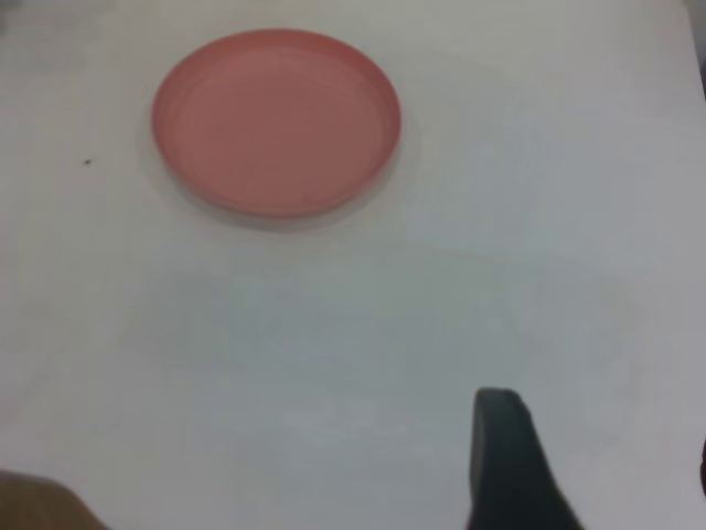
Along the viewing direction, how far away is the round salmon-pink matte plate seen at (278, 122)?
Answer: around 566 mm
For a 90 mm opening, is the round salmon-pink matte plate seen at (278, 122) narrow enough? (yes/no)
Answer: no
